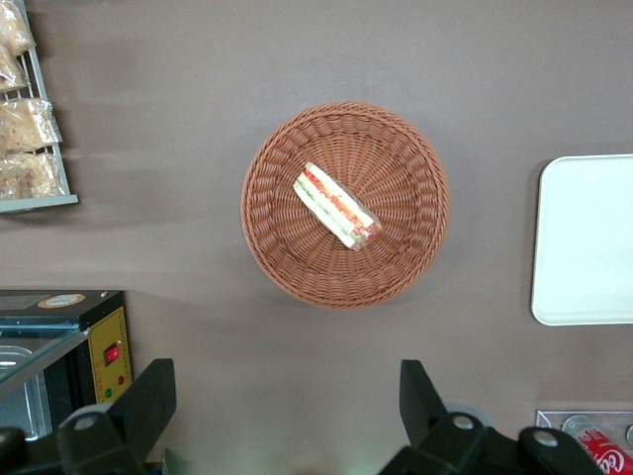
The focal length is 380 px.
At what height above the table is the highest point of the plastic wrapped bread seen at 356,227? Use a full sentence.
The top of the plastic wrapped bread seen at 356,227 is 5.2 in above the table.
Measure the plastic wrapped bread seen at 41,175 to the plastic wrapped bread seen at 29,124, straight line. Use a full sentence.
The plastic wrapped bread seen at 29,124 lies at a distance from the plastic wrapped bread seen at 41,175 of about 2.9 in.
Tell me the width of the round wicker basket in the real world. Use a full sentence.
The span of the round wicker basket from edge to edge is 11.5 in.
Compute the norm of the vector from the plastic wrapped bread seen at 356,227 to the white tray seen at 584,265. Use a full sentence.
The vector from the plastic wrapped bread seen at 356,227 to the white tray seen at 584,265 has a length of 15.6 in.
